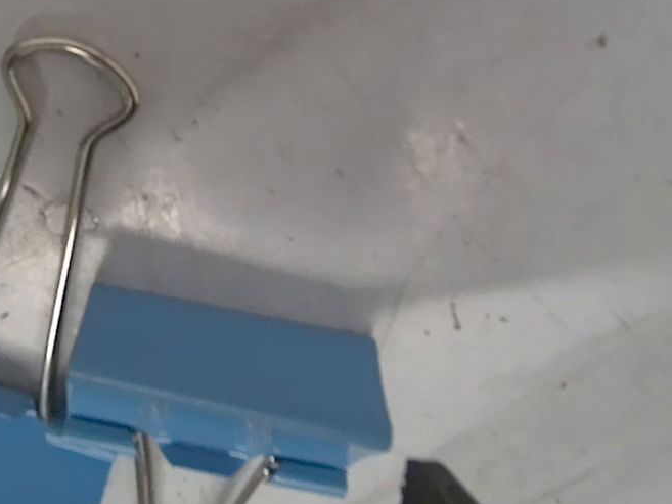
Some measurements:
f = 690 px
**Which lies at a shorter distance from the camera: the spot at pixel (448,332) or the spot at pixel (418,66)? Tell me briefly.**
The spot at pixel (418,66).

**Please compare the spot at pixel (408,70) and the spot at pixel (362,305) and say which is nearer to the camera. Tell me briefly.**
The spot at pixel (408,70) is the nearer one.

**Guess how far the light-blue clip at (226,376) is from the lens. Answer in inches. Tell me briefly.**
4.4 inches.

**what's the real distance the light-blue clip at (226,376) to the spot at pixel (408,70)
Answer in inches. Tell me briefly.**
Around 2.0 inches.

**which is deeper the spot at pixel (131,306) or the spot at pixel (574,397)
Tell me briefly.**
The farther one is the spot at pixel (574,397).

